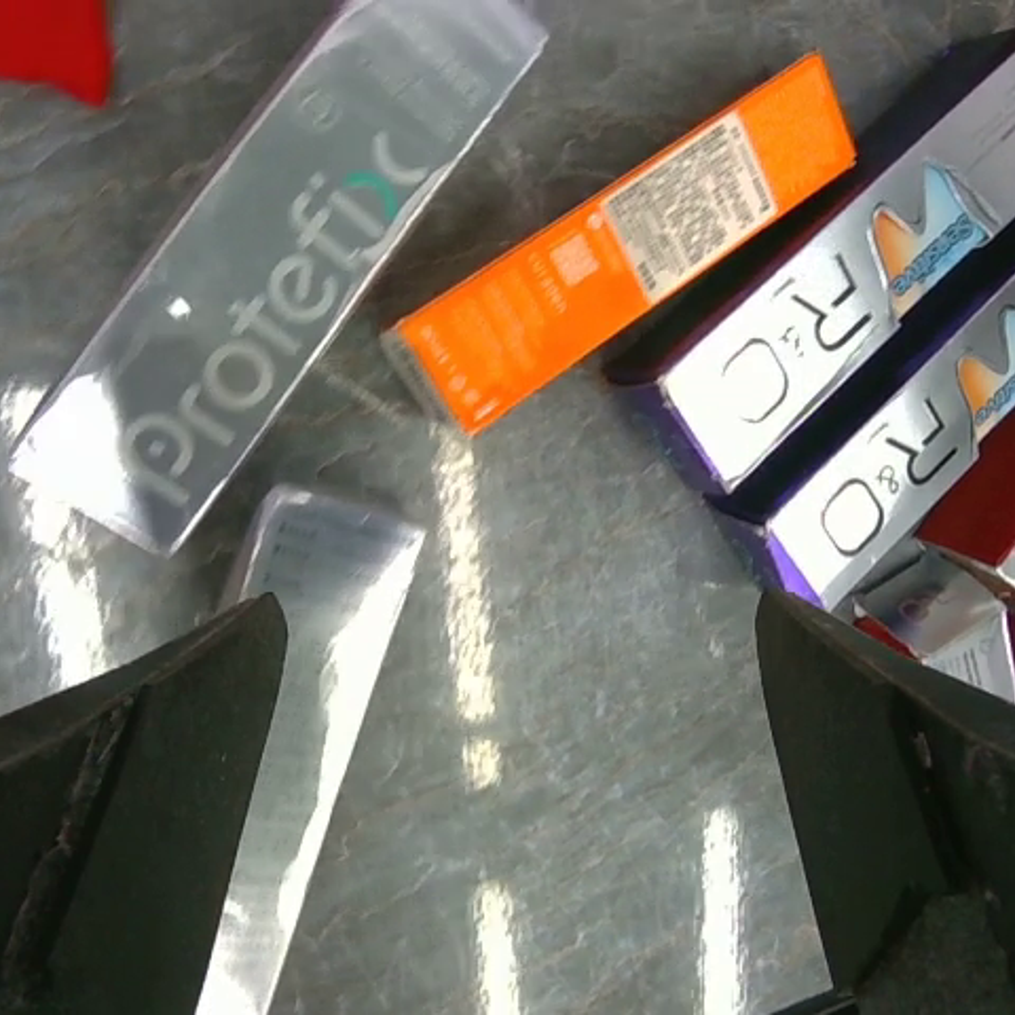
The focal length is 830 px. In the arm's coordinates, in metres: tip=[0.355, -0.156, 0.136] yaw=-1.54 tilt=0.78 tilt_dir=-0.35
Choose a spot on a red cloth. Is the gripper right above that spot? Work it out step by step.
Red cloth: pixel (24, 41)
Where the gripper would land: (409, 528)
Offset right in the picture: about -0.088 m
Offset up in the picture: about 0.123 m
Picture right, in the arm's axes = (cos(yaw), sin(yaw)) = (cos(-1.54), sin(-1.54)) = (0.031, -1.000)
Picture up, in the arm's axes = (-sin(yaw), cos(yaw)) = (1.000, 0.031)
Move = offset right * picture right + offset up * picture up = -0.088 * (0.031, -1.000) + 0.123 * (1.000, 0.031) = (0.120, 0.092) m
New position = tip + move = (0.355, -0.156) + (0.120, 0.092) = (0.475, -0.064) m
Distance to move = sqrt(0.120^2 + 0.092^2) = 0.151 m
Lined up (within 0.02 m)? 0.151 >= 0.02, so no
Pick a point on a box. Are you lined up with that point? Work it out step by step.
Box: pixel (569, 286)
Where the gripper would land: (409, 528)
Offset right in the picture: about 0.048 m
Offset up in the picture: about 0.068 m
Picture right, in the arm's axes = (cos(yaw), sin(yaw)) = (cos(-1.54), sin(-1.54)) = (0.031, -1.000)
Picture up, in the arm's axes = (-sin(yaw), cos(yaw)) = (1.000, 0.031)
Move = offset right * picture right + offset up * picture up = 0.048 * (0.031, -1.000) + 0.068 * (1.000, 0.031) = (0.069, -0.046) m
New position = tip + move = (0.355, -0.156) + (0.069, -0.046) = (0.424, -0.202) m
Distance to move = sqrt(0.069^2 + (-0.046)^2) = 0.083 m
Lined up (within 0.02 m)? 0.083 >= 0.02, so no
